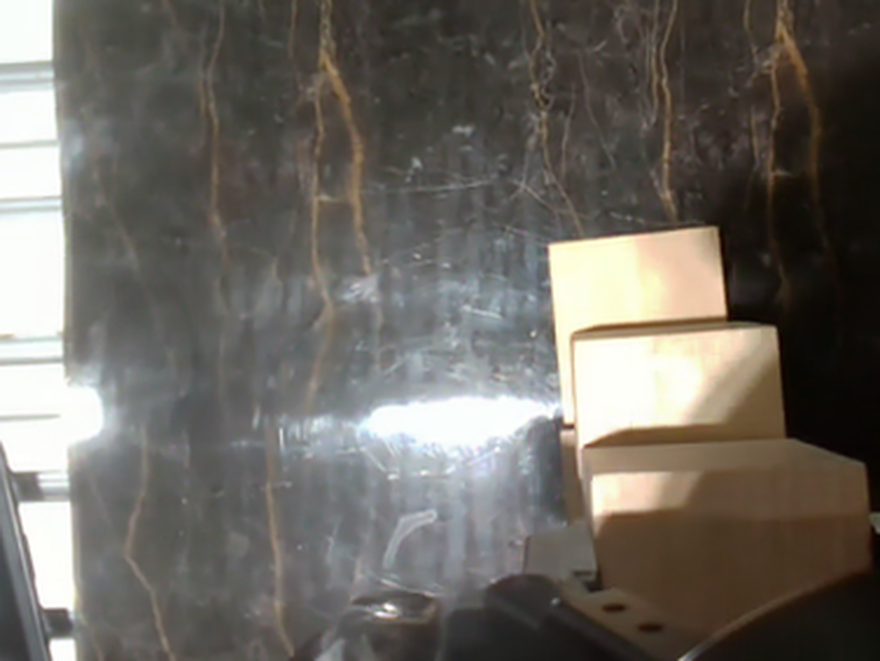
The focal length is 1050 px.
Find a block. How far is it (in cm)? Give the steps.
Pixel: (729, 517)
Endpoints: (597, 541), (870, 530)
Size in pixels = √((870 − 597)² + (541 − 530)²) = 273 px
Real size ≈ 4.4 cm
Depth = focal length × real size / size in pixels = 1050 × 4.4 / 273 = 16.9 cm
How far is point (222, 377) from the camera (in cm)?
34.4
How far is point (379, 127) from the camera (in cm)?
34.4
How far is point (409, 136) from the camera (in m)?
0.343
